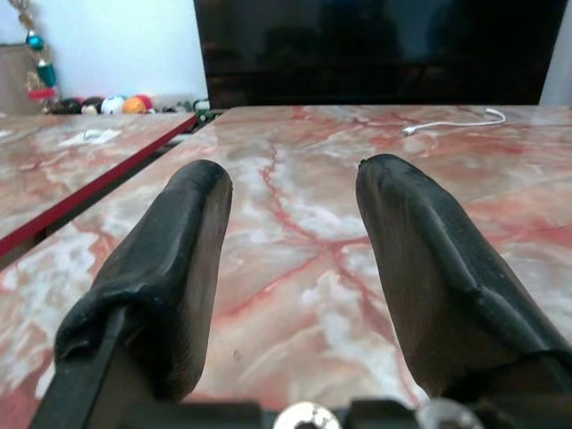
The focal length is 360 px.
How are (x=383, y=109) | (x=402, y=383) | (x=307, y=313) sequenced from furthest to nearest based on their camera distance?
(x=383, y=109)
(x=307, y=313)
(x=402, y=383)

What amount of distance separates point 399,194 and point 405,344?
3.2 centimetres

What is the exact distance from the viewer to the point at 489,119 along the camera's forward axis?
0.666m

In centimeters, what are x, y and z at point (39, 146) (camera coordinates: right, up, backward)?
(-49.8, 12.8, -74.1)

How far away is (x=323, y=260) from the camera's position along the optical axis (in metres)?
0.314

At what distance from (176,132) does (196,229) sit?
796mm

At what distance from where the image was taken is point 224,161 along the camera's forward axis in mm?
552

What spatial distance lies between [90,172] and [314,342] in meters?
0.496

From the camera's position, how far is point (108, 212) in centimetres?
42.3

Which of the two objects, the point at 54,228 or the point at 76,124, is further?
the point at 76,124

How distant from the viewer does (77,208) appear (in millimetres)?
517

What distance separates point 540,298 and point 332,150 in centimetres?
35.8

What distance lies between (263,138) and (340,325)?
453 millimetres

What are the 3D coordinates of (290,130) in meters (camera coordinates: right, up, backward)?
(0.012, 0.147, -0.682)

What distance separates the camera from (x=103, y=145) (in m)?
0.718

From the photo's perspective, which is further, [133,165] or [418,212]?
[133,165]

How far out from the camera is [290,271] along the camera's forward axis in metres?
0.305

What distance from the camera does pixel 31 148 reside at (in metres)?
0.725

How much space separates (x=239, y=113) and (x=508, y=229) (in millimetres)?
631

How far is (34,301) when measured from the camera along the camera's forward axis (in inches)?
11.46

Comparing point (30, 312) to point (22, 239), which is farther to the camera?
point (22, 239)

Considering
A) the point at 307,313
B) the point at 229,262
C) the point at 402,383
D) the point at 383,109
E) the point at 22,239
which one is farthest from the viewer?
the point at 383,109

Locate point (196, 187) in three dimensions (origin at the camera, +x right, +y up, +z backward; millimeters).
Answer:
(-18, 5, -77)
